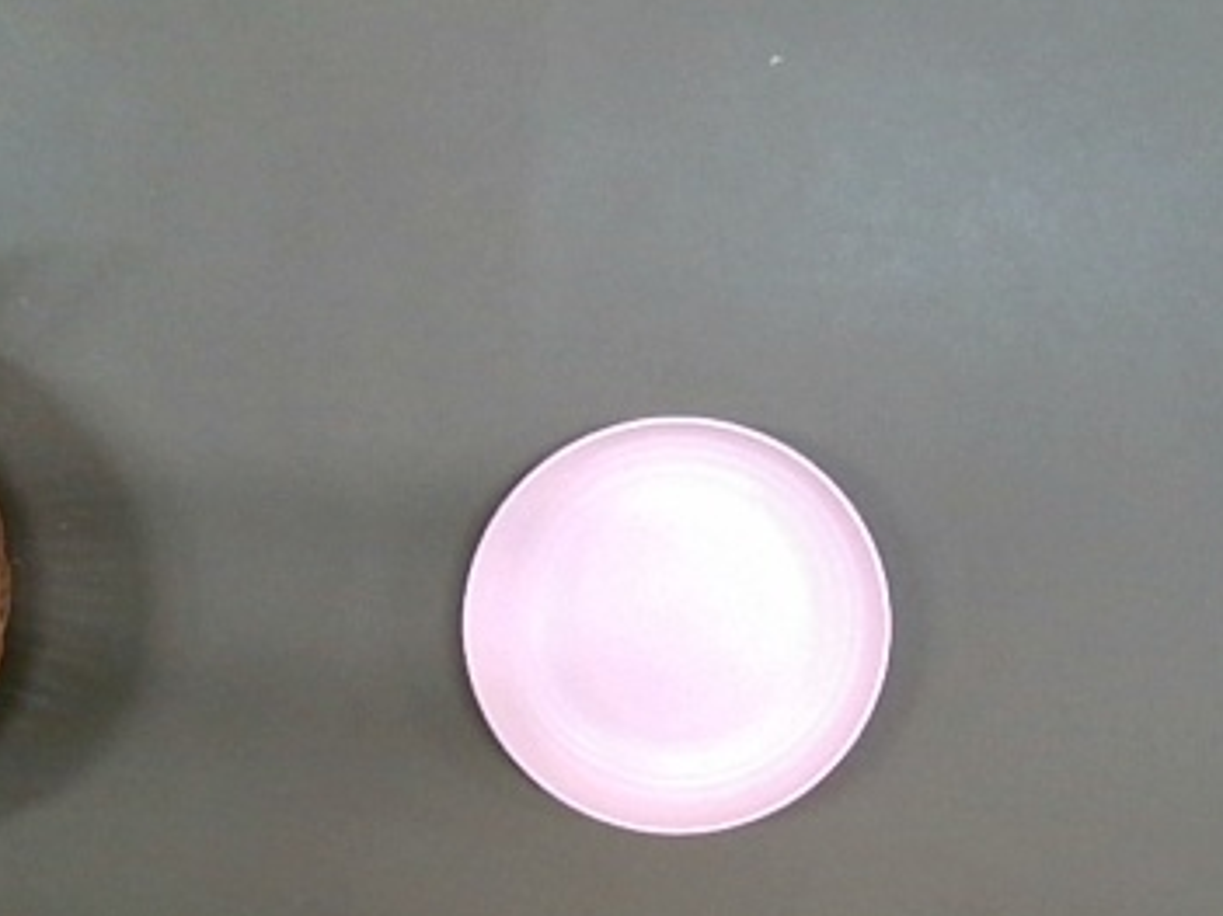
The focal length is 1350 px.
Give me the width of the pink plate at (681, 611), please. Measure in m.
0.197 metres
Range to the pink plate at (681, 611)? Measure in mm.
638 millimetres
